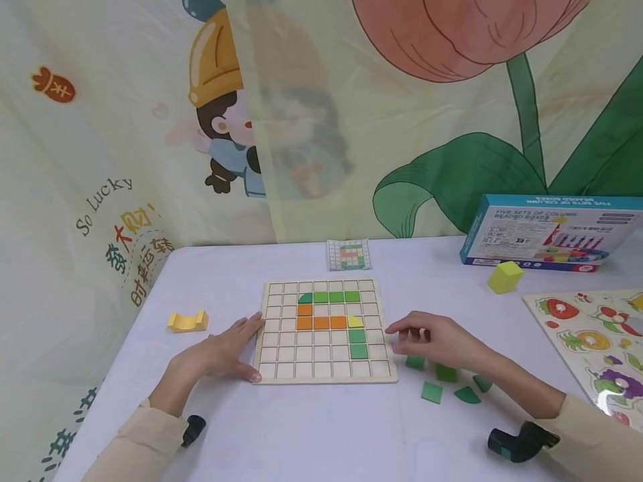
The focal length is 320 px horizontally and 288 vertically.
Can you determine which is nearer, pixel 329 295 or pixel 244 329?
pixel 244 329

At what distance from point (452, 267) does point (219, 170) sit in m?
0.501

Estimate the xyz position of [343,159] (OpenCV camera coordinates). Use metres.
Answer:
(0.038, -0.161, 0.562)

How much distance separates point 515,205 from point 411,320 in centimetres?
26.5

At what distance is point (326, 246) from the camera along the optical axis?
699mm

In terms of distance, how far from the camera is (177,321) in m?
0.542

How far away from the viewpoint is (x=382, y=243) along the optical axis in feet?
2.279

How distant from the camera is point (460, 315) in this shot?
1.805ft

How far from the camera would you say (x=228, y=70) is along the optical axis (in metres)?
0.464

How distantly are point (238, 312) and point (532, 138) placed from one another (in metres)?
0.596

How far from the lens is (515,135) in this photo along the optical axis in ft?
1.736

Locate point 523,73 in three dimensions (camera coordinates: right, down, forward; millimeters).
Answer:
(281, -261, 460)

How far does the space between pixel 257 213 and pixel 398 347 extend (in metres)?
0.397

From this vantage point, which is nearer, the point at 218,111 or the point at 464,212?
the point at 218,111

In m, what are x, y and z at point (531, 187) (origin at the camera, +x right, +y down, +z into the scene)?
(0.387, -0.110, 0.609)

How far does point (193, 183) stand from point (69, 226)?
222mm

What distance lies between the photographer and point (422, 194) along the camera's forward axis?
2.027 feet

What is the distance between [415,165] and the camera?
0.571 metres

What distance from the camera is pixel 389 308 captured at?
562 millimetres

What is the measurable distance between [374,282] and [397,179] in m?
0.220
